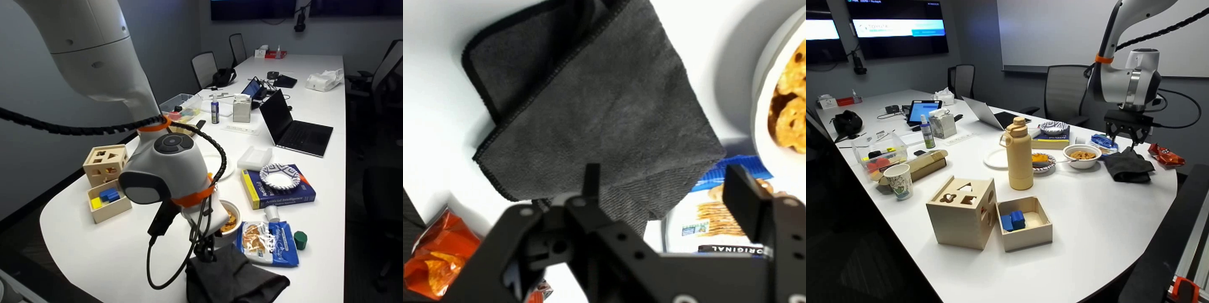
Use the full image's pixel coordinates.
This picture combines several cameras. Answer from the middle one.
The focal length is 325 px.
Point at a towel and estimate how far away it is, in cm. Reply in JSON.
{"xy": [599, 112], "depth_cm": 22.9}
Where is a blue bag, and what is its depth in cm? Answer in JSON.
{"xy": [710, 212], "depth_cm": 27.5}
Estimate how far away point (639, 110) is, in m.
0.232
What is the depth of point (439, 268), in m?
0.283
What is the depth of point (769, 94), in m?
0.191
